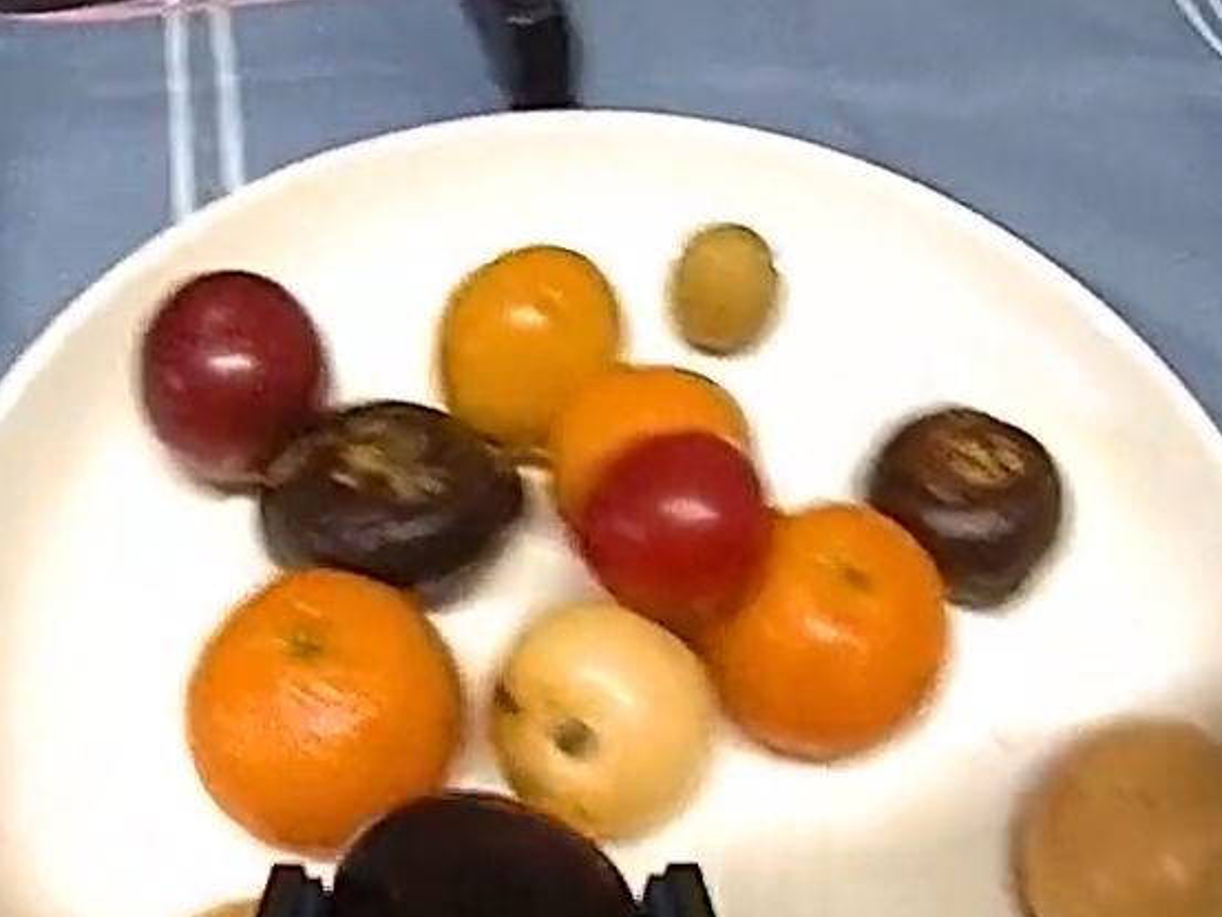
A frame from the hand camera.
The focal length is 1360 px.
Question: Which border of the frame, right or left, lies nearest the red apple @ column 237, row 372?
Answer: left

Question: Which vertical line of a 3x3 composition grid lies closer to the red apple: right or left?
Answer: left

